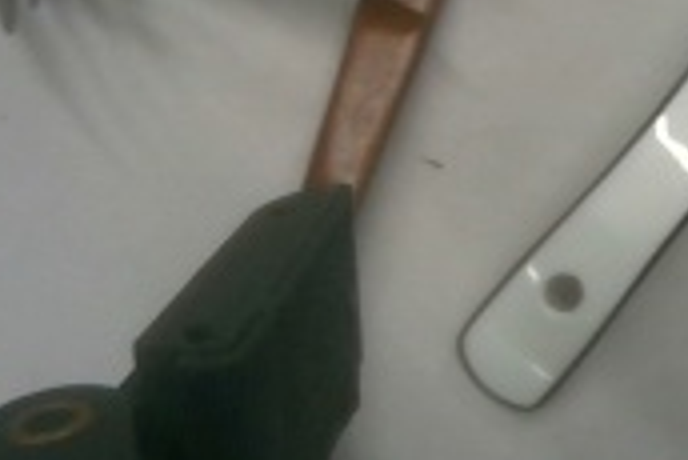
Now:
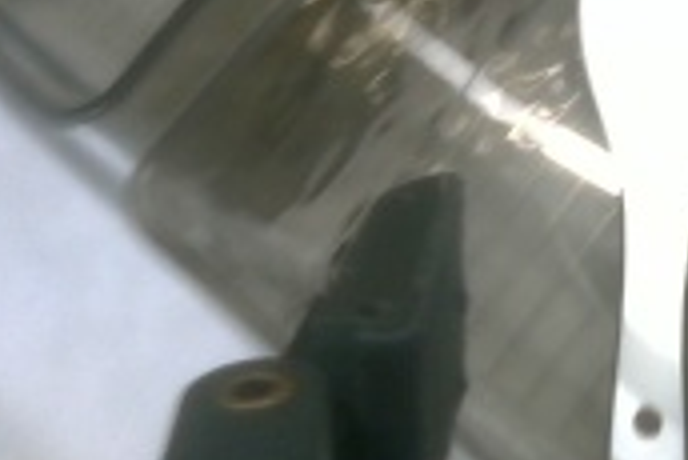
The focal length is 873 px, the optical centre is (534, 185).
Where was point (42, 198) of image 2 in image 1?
out of view
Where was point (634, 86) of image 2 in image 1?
out of view
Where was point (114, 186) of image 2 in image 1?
out of view
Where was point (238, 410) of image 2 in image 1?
on the gripper
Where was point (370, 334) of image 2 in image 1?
on the gripper
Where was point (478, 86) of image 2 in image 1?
out of view
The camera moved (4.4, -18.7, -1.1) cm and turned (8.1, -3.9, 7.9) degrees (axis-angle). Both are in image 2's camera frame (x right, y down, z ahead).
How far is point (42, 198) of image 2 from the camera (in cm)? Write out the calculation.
Match in image 1: out of view, so can't triangulate
Depth by eye ≈ 23.3 cm
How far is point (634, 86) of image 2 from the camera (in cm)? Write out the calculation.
Match in image 1: out of view, so can't triangulate
Depth by eye ≈ 19.6 cm
